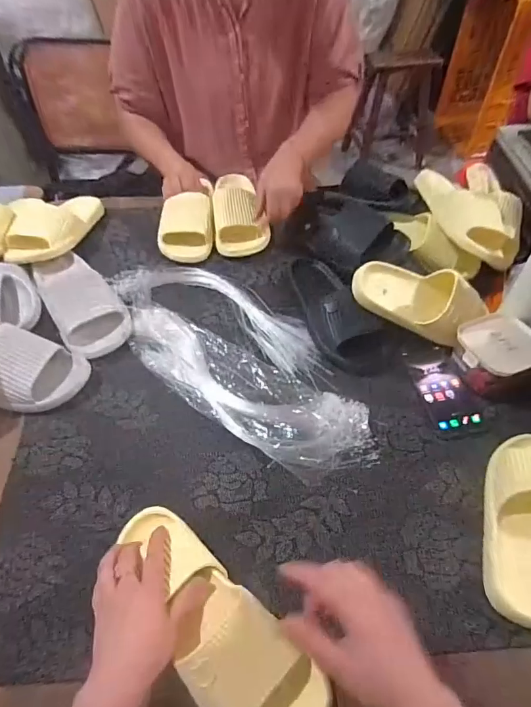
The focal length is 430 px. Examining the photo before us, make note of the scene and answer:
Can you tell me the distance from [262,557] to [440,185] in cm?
71.2

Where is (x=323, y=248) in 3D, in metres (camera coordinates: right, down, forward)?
(0.107, -0.184, 0.833)

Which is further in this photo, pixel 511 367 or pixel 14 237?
pixel 14 237

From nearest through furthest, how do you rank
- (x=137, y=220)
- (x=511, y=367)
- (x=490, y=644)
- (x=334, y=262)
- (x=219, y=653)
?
(x=219, y=653)
(x=490, y=644)
(x=511, y=367)
(x=334, y=262)
(x=137, y=220)

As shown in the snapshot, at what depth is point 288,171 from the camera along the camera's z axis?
2.731ft

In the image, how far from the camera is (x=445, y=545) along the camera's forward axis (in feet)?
1.627

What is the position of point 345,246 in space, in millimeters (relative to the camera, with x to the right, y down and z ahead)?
(139, -176, 781)

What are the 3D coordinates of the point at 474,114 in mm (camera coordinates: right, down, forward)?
(1095, -1211, 2469)

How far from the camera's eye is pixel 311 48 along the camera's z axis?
3.051ft

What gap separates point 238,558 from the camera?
483 millimetres

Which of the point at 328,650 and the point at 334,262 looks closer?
the point at 328,650

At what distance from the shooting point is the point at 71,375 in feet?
2.150

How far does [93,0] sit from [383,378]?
229.0 cm

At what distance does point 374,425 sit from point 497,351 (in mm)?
213

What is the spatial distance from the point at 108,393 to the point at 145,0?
75.0 cm

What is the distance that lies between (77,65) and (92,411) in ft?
6.979

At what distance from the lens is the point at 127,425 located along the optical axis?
0.616 meters

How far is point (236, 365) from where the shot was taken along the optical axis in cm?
68.5

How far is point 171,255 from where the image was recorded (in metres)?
0.851

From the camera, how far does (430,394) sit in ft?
2.120

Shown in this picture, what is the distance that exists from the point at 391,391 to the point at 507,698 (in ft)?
1.316

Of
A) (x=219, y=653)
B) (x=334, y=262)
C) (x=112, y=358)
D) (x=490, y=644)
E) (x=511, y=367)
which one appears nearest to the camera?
(x=219, y=653)

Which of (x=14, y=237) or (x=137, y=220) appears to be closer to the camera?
(x=14, y=237)
